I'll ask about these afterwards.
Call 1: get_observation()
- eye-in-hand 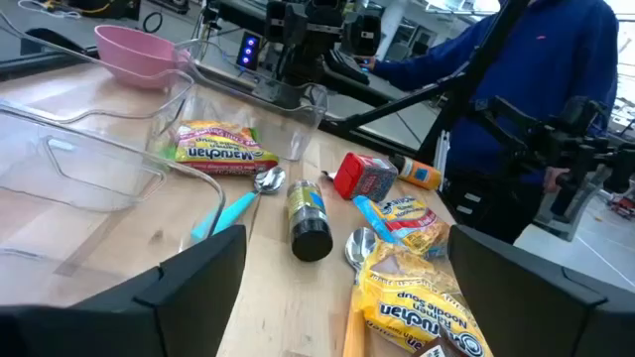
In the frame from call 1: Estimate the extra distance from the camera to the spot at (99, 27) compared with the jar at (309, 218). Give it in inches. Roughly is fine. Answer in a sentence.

The range offset of the spot at (99, 27) beyond the jar at (309, 218) is 7 inches.

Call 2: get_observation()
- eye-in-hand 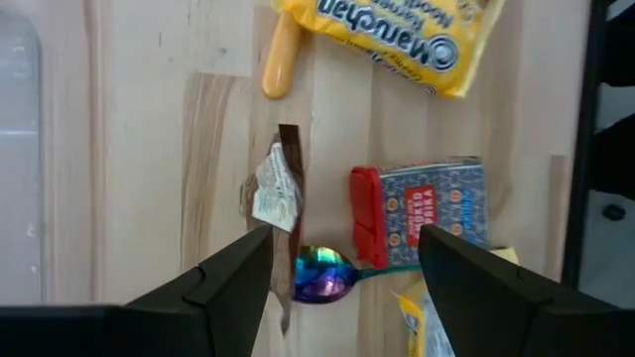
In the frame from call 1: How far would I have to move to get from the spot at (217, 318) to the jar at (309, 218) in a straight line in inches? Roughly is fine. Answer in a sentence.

In the real scene, the spot at (217, 318) and the jar at (309, 218) are separated by 10 inches, point to point.

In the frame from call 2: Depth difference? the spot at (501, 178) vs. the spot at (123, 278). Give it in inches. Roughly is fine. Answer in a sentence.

The range offset of the spot at (501, 178) beyond the spot at (123, 278) is 2 inches.

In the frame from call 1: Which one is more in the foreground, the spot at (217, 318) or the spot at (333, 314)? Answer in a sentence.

Comparing the spot at (217, 318) with the spot at (333, 314), the nearer to the camera is the spot at (217, 318).

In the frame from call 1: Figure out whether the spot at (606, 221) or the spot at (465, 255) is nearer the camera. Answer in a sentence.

Of the spot at (465, 255) and the spot at (606, 221), the camera is closer to the spot at (465, 255).

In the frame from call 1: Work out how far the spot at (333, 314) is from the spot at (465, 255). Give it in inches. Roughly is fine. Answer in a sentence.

The segment joining the spot at (333, 314) and the spot at (465, 255) has a length of 9 inches.

